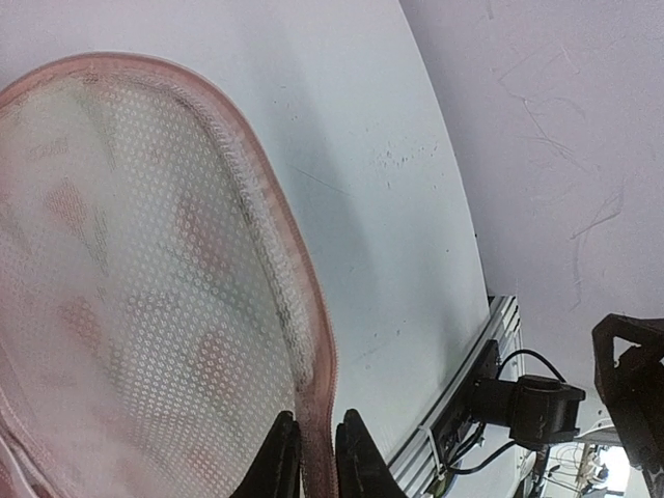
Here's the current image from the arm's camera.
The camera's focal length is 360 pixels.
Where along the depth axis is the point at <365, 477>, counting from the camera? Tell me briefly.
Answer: It's 6.1 cm away.
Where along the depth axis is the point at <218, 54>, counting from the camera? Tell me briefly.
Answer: It's 22.5 cm away.
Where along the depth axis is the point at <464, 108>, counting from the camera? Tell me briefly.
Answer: It's 45.0 cm away.
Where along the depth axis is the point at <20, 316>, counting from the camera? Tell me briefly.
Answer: It's 13.5 cm away.
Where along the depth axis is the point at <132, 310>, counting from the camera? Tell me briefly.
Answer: It's 17.9 cm away.
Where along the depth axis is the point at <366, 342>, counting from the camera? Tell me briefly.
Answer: It's 31.2 cm away.
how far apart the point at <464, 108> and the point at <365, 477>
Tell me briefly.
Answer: roughly 49.5 cm
